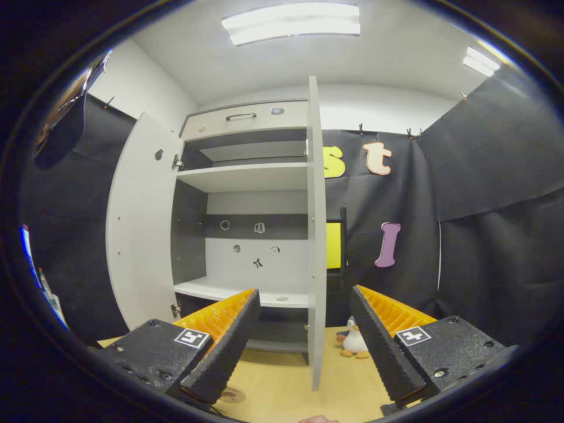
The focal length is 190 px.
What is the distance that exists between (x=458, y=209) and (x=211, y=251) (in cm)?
127.9

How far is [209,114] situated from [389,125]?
1.248 metres

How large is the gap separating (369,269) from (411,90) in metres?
2.077

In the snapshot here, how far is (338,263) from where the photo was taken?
93.8 cm

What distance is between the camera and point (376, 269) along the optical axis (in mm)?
921

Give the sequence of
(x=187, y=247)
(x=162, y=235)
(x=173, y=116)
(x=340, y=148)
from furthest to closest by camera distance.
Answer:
(x=173, y=116)
(x=340, y=148)
(x=187, y=247)
(x=162, y=235)

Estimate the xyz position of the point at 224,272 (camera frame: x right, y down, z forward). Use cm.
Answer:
(-27.6, 32.1, 81.0)

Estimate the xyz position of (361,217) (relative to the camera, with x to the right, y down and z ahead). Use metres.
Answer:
(0.435, 0.034, 0.974)

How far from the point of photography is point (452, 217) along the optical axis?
710mm

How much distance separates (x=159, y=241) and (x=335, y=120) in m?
1.368

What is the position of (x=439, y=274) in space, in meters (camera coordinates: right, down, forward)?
(0.922, 0.423, 0.769)

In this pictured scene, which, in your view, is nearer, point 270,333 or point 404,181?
point 270,333

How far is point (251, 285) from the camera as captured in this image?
0.733 metres

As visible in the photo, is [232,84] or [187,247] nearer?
[187,247]

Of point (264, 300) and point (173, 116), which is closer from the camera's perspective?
point (264, 300)

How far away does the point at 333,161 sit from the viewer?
1082mm

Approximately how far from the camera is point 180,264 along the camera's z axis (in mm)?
620

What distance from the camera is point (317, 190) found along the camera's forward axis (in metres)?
0.262

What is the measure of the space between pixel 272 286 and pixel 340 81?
2108mm

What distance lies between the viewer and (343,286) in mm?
939

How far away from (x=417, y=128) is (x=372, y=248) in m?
1.104

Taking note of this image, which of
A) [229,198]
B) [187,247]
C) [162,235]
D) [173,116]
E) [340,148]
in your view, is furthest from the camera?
[173,116]

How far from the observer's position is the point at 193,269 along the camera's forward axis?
0.712 m
